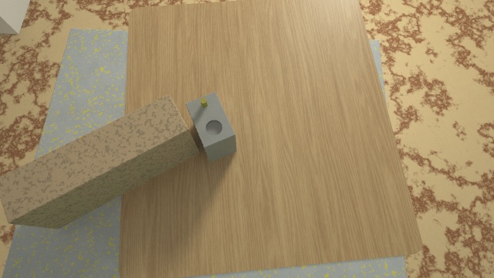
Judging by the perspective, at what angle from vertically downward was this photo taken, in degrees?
20

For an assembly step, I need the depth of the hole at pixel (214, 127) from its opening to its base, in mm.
6

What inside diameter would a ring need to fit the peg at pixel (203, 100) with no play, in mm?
9

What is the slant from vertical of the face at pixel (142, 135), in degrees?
90

